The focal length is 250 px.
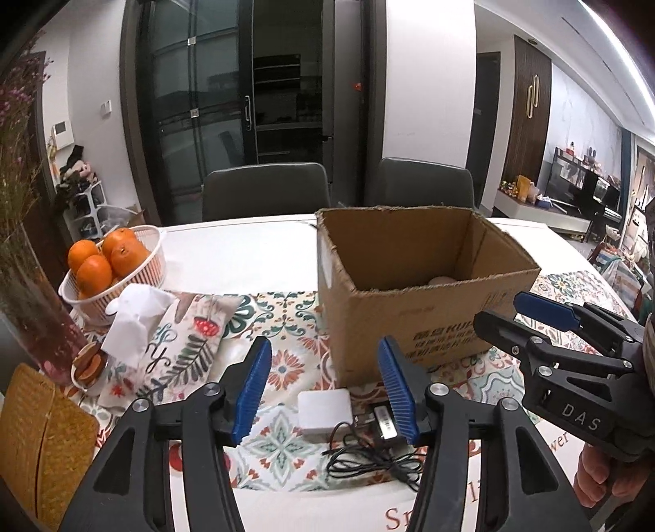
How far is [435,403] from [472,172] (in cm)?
354.1

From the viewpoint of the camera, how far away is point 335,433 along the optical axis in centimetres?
22.3

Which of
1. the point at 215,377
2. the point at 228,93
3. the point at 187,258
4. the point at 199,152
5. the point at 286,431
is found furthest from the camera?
the point at 199,152

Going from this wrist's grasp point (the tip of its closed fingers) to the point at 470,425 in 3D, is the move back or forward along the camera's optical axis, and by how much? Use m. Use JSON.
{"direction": "back", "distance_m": 0.068}

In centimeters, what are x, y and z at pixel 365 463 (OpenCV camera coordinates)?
(4.1, 18.3, 19.8)

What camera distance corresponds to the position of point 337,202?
1.724 metres

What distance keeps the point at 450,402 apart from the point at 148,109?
183.0cm

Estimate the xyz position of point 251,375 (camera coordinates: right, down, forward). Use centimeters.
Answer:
(-2.8, 3.7, 8.8)

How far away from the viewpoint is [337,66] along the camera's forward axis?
43.94 inches

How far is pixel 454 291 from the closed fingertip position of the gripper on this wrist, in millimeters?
126

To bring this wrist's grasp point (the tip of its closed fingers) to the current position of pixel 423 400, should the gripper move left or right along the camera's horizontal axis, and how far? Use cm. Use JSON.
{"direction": "right", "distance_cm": 3.4}

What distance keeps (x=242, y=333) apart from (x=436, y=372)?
0.867 feet

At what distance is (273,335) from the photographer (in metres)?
0.331

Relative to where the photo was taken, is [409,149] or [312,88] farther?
[312,88]

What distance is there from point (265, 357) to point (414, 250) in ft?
0.939

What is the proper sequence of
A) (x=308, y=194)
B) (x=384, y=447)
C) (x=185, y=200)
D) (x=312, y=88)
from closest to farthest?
(x=384, y=447) → (x=308, y=194) → (x=185, y=200) → (x=312, y=88)

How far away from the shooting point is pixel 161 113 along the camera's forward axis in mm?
1051

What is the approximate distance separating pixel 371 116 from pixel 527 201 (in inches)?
81.66

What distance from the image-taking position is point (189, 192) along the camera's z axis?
1.429 meters

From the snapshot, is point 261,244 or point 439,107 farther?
point 439,107

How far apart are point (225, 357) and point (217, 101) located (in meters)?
1.453

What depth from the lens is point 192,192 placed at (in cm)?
143.8

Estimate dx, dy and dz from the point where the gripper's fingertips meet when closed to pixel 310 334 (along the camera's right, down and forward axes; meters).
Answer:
(-0.020, 0.040, 0.204)

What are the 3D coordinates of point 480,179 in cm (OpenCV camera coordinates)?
(194.3, -124.1, 253.1)

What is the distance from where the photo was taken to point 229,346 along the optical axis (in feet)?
1.030

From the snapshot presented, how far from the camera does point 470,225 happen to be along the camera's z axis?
32.1cm

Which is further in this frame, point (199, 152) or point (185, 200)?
point (185, 200)
